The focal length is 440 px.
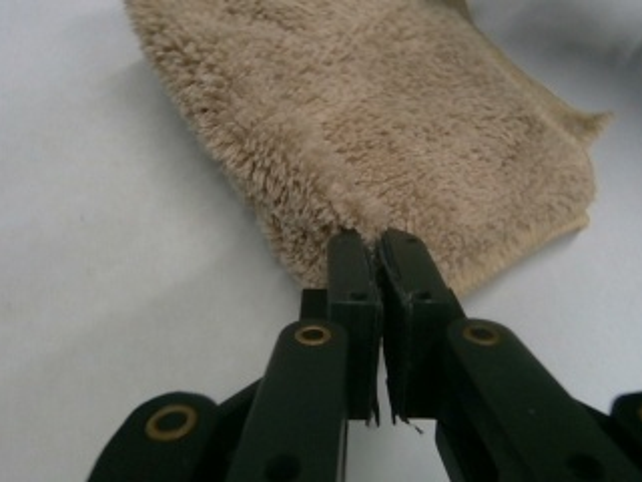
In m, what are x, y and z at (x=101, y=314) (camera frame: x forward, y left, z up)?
(0.110, 0.055, -0.018)

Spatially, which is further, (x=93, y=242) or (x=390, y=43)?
(x=390, y=43)

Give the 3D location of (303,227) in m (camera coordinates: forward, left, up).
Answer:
(0.104, 0.004, 0.003)

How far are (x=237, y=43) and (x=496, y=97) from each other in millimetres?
90

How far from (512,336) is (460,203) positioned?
0.06m

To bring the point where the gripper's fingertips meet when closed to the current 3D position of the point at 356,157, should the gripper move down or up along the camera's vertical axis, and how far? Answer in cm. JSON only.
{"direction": "up", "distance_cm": 3.0}

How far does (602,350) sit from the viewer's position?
5.46 inches

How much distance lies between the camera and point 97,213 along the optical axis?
0.395ft

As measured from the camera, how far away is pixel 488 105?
149 millimetres

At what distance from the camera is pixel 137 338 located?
11.0 cm

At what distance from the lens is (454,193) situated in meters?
0.13

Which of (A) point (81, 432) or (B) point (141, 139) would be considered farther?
(B) point (141, 139)

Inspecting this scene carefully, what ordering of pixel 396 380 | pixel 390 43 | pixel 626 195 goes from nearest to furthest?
pixel 396 380 → pixel 390 43 → pixel 626 195

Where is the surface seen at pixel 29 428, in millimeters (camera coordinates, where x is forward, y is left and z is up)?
(98, 65, -42)

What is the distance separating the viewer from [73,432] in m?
0.10

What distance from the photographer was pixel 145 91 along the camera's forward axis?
14.0 centimetres

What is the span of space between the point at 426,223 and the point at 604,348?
0.08 metres

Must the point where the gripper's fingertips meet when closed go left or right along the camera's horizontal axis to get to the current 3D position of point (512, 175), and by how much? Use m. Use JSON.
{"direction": "right", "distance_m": 0.050}

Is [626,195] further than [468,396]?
Yes

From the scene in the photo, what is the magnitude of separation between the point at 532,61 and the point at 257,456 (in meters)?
0.20

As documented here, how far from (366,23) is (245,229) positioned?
0.272 ft

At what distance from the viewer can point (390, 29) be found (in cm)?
15.1

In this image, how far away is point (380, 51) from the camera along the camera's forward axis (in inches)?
5.74

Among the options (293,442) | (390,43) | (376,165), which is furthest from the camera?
(390,43)

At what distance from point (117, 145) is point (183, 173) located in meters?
0.02

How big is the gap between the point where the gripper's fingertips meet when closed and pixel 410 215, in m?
0.02

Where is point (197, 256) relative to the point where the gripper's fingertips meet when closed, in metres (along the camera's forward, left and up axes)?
(0.009, 0.046, 0.003)
